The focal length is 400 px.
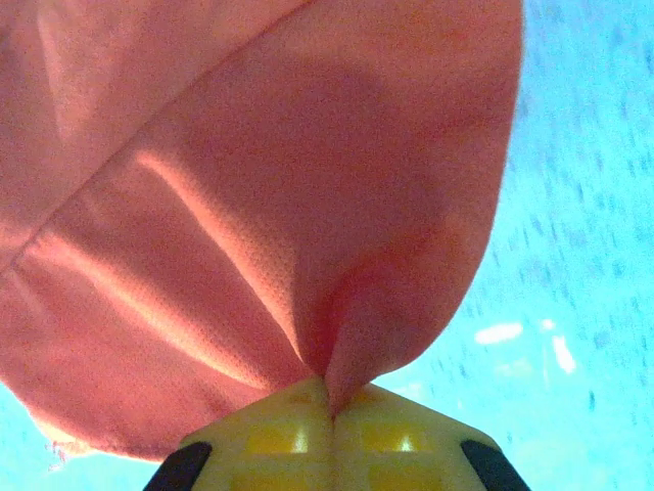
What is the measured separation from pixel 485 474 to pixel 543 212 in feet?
0.313

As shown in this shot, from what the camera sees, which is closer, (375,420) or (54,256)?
(375,420)

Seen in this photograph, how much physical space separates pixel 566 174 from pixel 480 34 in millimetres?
49

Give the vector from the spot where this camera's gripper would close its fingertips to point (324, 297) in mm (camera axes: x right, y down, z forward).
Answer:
(-3, -20, 32)

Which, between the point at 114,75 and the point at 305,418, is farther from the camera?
the point at 114,75

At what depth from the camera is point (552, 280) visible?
0.132m

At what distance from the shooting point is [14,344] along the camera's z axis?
0.494ft

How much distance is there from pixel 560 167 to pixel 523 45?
0.123ft

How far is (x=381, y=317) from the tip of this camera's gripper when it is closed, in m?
0.030

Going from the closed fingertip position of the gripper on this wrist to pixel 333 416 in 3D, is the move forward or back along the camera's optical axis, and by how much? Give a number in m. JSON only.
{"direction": "back", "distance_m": 0.022}

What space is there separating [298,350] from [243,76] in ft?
0.285

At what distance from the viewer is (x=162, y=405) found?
15.2 cm

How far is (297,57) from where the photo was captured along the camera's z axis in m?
0.116

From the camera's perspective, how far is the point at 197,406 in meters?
0.149

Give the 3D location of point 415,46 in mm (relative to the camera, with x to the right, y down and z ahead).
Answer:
(25, -58, 113)

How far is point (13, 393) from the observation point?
0.514ft

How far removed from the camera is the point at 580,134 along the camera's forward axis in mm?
118

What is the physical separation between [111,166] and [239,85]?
0.050 metres

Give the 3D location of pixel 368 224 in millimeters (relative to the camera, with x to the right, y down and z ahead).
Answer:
(12, -8, 124)

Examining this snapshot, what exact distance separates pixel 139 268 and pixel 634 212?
160mm

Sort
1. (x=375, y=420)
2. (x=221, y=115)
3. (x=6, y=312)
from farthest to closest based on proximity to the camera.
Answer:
(x=6, y=312), (x=221, y=115), (x=375, y=420)

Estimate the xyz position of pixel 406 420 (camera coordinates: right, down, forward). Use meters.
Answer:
(0.014, 0.030, 0.071)

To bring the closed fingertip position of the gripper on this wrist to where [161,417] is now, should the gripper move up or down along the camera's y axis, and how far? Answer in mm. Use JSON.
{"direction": "down", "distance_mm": 30}

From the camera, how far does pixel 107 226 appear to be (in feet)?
0.437

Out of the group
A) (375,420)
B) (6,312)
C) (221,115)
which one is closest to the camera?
(375,420)

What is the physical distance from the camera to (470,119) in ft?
0.390
